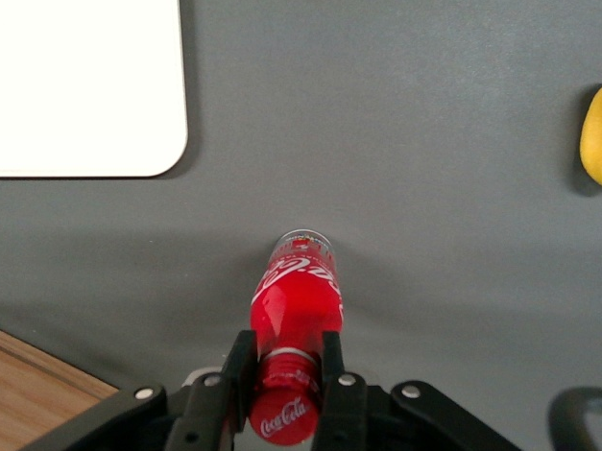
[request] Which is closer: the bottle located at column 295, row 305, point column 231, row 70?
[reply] The bottle located at column 295, row 305 is in front.
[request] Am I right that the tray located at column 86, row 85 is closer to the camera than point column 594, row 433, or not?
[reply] yes
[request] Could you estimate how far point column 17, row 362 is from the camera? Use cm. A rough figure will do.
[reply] It's roughly 32 cm from the lens.
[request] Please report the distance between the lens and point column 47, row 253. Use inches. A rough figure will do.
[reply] Depth: 13 in.
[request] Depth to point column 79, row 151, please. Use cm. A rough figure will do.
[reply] That's 30 cm.
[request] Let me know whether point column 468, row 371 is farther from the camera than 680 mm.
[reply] no
